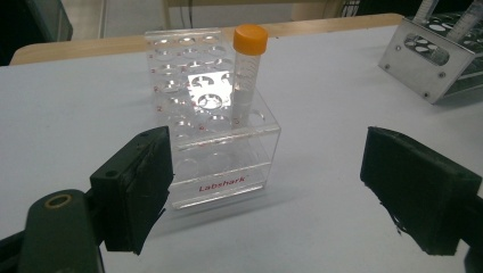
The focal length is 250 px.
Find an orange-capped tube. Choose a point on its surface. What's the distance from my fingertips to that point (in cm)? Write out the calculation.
Where the fingertips would meet: at (263, 140), depth ≈ 11.2 cm
Orange-capped tube: at (251, 38), depth ≈ 14.5 cm
Forward = object depth - fingertip depth = 14.5 - 11.2 = 3.3 cm
Right of the fingertips ≈ -0.4 cm
Down from the fingertips ≈ -6.0 cm
Straight-line distance = sqrt(forward^2 + right^2 + down^2) = sqrt(3.3^2 + (-0.4)^2 + (-6.0)^2) = 6.9 cm
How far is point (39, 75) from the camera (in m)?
0.300
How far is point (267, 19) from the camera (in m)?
2.237
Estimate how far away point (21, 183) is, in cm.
20.0
